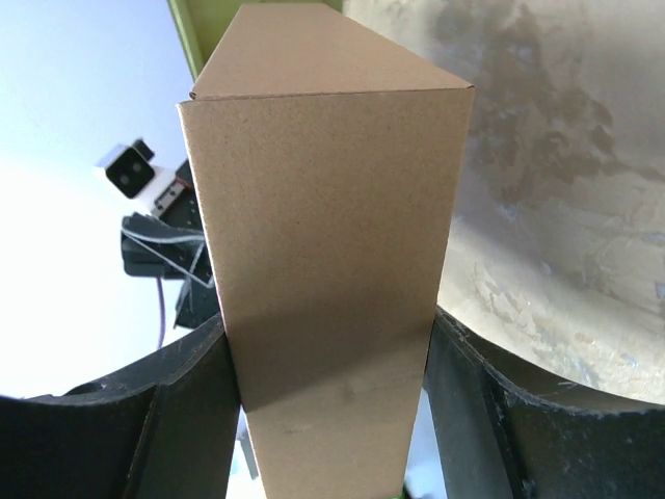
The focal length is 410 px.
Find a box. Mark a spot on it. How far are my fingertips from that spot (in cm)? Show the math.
Where the fingertips would meet: pixel (336, 305), depth: about 14.9 cm
Box: pixel (326, 134), depth: about 8.4 cm
Ahead = object depth - fingertip depth = 8.4 - 14.9 = -6.5 cm
Right of the fingertips: about -0.1 cm
Down from the fingertips: about -4.3 cm
Straight-line distance = sqrt(ahead^2 + right^2 + down^2) = sqrt((-6.5)^2 + (-0.1)^2 + (-4.3)^2) = 7.8 cm
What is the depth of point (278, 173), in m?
0.087
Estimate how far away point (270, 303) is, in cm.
10.8
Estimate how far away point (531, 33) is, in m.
0.217
